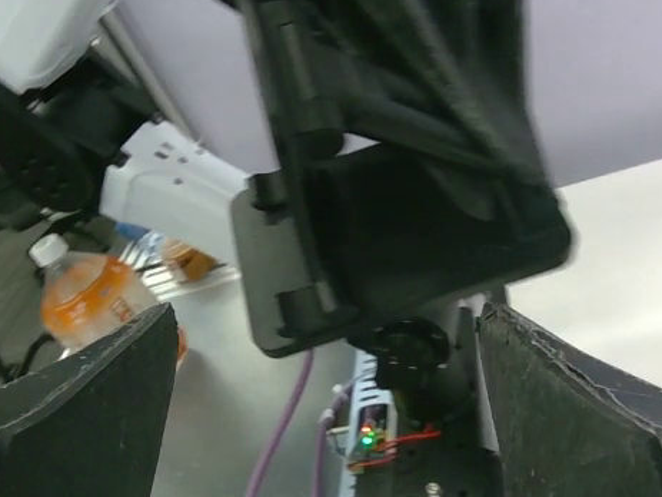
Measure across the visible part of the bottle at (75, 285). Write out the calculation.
True span: about 9.2 cm
Edges: (40, 310), (117, 258)
Span in pixels = sqrt((117 - 40)^2 + (310 - 258)^2) = 93 px
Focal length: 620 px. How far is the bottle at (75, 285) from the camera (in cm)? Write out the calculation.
Distance from the camera = focal length * true span / span in pixels = 620 * 9.2 / 93 = 61.3 cm
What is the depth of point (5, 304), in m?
2.995
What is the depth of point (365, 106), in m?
0.178
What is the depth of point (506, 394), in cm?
12.6
